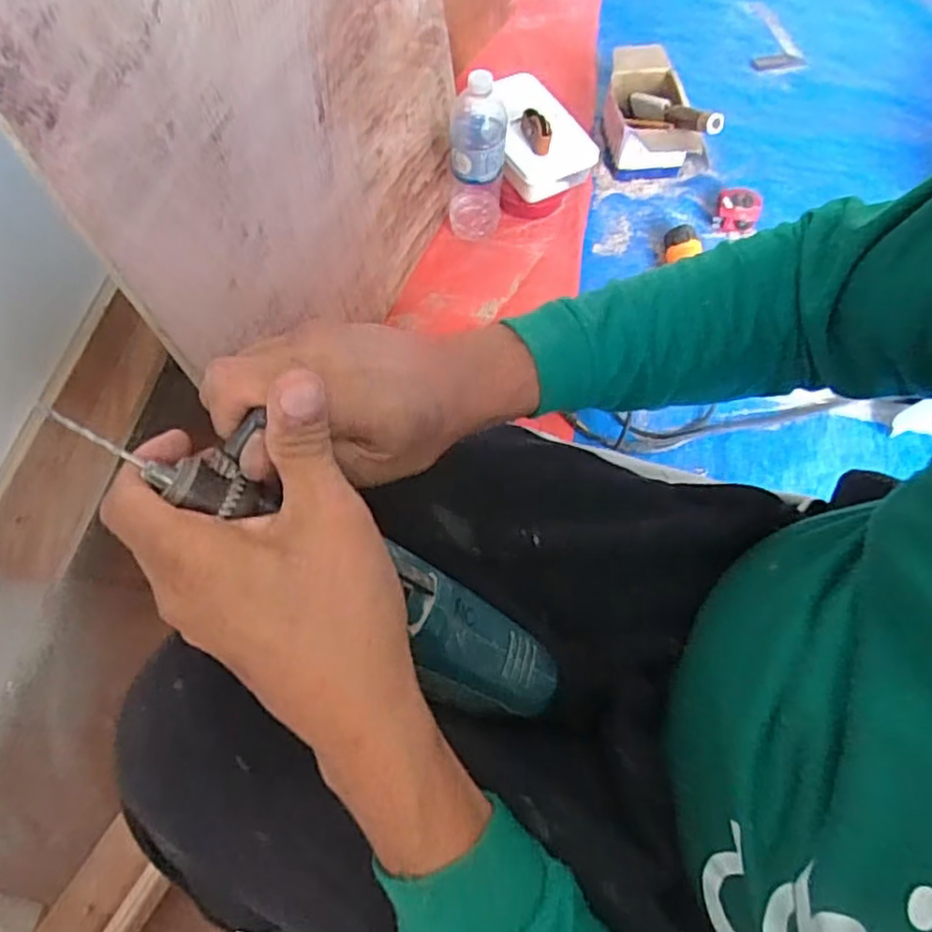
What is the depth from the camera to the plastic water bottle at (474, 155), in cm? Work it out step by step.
Edge pixels: (484, 69), (469, 241)
Physical size across the line of sight ~ 24.5 cm
Size in the image = sqrt((484 - 469)**2 + (241 - 69)**2) = 173 px
Focal length ~ 680 px
Distance = focal length * physical size / size in the image = 680 * 24.5 / 173 = 96.3 cm
